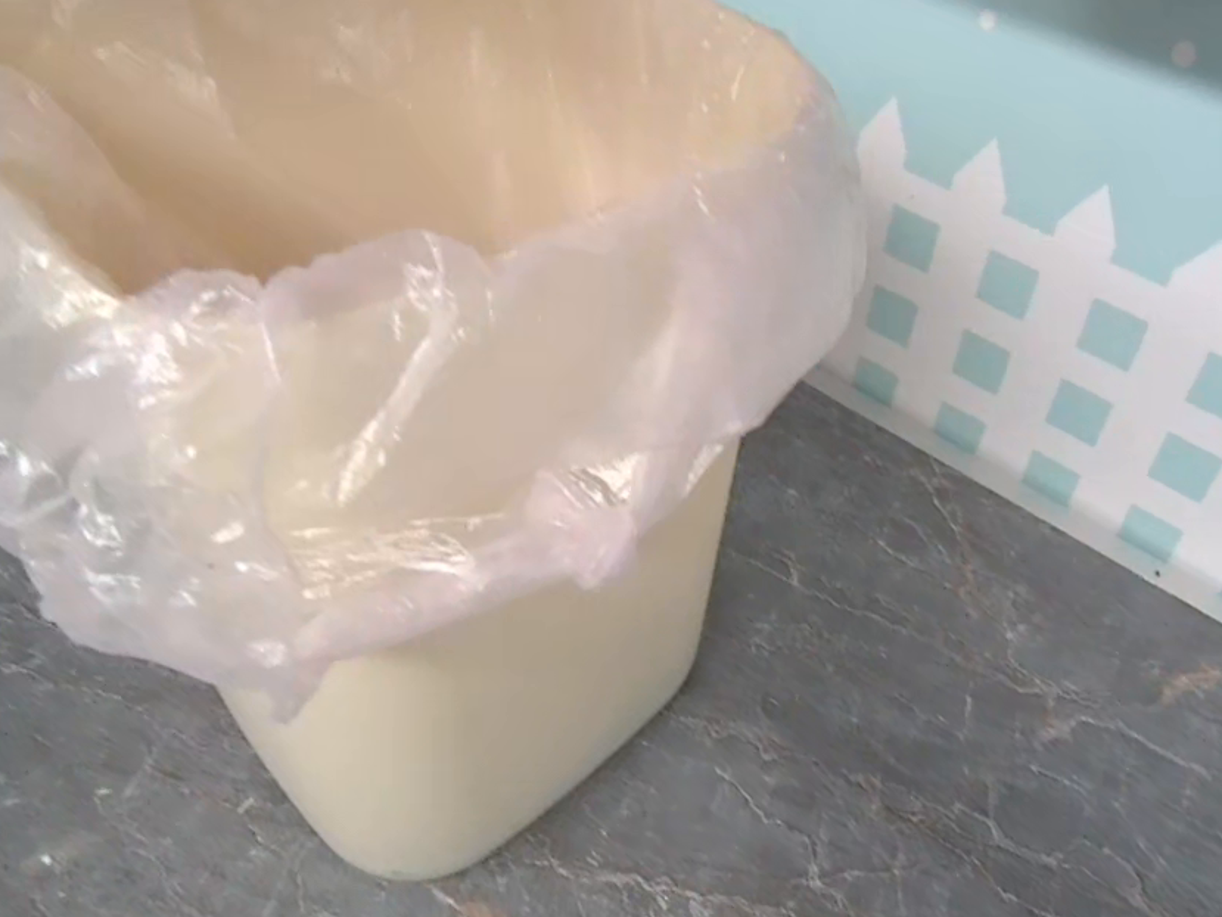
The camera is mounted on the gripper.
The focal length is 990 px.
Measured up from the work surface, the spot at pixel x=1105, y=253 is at 121 mm.
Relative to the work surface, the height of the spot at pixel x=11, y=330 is 255 mm.
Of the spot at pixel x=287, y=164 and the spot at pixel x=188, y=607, the spot at pixel x=188, y=607 is higher.
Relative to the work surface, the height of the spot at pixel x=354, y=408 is 258 mm.
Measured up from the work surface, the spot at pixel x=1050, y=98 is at 182 mm.
